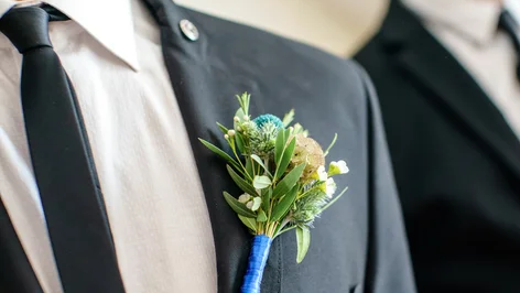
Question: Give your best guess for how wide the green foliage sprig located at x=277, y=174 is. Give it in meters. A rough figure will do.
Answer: approx. 0.10 meters

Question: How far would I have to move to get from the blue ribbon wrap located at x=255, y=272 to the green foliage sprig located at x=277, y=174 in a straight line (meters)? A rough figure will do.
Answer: approx. 0.08 meters

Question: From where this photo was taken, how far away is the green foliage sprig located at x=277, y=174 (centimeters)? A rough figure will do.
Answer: approx. 66 centimeters

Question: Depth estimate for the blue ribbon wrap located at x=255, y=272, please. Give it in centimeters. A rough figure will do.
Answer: approx. 66 centimeters

